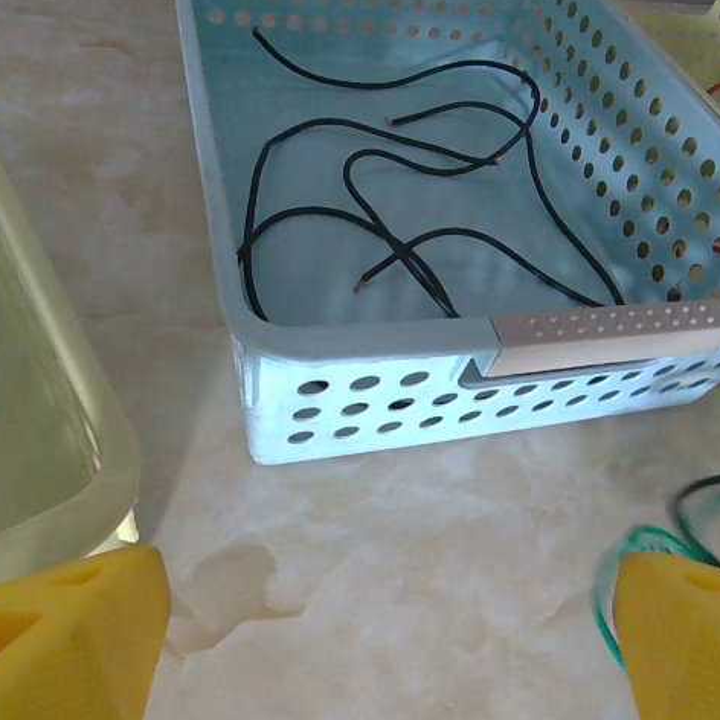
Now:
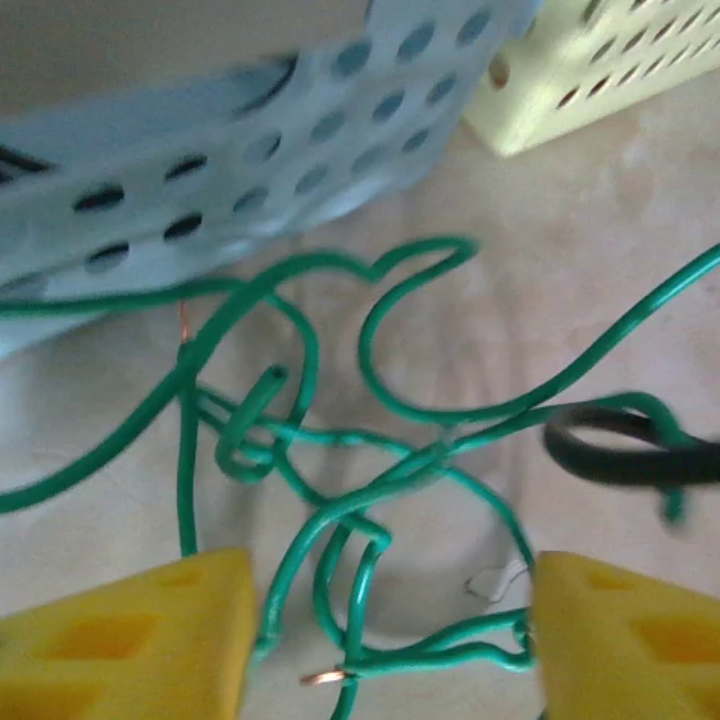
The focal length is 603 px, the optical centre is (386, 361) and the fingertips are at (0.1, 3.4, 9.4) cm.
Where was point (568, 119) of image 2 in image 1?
out of view
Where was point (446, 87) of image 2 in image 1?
out of view
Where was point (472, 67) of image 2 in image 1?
out of view
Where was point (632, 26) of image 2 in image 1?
out of view
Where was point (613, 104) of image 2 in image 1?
out of view
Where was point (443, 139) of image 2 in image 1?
[713, 384]
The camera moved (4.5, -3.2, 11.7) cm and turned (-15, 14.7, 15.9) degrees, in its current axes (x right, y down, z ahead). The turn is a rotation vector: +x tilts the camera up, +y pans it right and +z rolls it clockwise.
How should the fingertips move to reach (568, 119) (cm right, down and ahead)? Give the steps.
Same point in image 1: out of view, so can't triangulate
Depth by eye ~ 18.0 cm
Right of the camera = (x - centre x) * depth / focal length = (568 - 386) * 18.0 / 603 = 5.4 cm
Down from the camera = (y - centre y) * depth / focal length = (119 - 361) * 18.0 / 603 = -7.2 cm
From the fingertips = (right, down, depth) - fingertips = (5.4, -7.2, 18.0) - (0.1, 3.4, 9.4) = (5.3, -10.6, 8.6) cm
Between the fingers? no
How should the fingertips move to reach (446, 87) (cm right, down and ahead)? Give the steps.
Same point in image 1: out of view, so can't triangulate
Depth by eye ~ 12.6 cm
Right of the camera = (x - centre x) * depth / focal length = (446 - 386) * 12.6 / 603 = 1.3 cm
Down from the camera = (y - centre y) * depth / focal length = (87 - 361) * 12.6 / 603 = -5.7 cm
From the fingertips = (right, down, depth) - fingertips = (1.3, -5.7, 12.6) - (0.1, 3.4, 9.4) = (1.2, -9.1, 3.2) cm
Between the fingers? no
